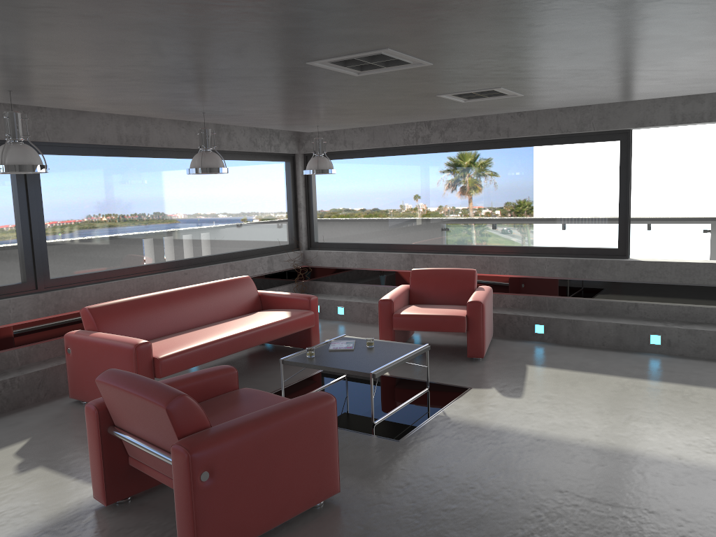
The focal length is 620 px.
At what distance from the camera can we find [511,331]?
763 cm

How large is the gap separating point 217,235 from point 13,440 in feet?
12.9

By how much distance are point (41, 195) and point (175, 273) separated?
1.82 m

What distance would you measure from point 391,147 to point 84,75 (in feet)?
17.8

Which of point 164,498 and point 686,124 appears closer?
point 164,498

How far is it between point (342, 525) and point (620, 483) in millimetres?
1774

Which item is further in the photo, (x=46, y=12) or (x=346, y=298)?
(x=346, y=298)

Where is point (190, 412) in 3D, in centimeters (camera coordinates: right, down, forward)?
(-86, 74, 319)

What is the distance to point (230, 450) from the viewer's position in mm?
3155

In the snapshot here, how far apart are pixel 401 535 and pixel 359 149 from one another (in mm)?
6440

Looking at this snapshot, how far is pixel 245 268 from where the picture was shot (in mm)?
8601

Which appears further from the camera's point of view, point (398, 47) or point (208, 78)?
point (208, 78)

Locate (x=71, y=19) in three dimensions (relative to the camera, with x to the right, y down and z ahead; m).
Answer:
(-1.21, -1.06, 2.63)

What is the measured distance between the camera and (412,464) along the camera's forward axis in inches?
167

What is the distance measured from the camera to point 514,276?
7921 mm

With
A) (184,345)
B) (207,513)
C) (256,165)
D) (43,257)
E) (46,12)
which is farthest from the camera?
(256,165)

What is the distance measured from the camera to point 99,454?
3698 mm

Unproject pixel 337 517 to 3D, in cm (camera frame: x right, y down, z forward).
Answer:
(-12, 144, 359)

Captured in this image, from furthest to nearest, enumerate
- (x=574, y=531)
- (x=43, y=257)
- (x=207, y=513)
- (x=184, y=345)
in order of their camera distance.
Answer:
(x=43, y=257) > (x=184, y=345) > (x=574, y=531) > (x=207, y=513)

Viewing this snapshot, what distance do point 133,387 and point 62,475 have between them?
1.45 metres

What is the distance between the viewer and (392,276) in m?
8.89

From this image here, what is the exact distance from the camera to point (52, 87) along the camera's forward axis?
4218 mm

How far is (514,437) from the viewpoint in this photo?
4651 mm
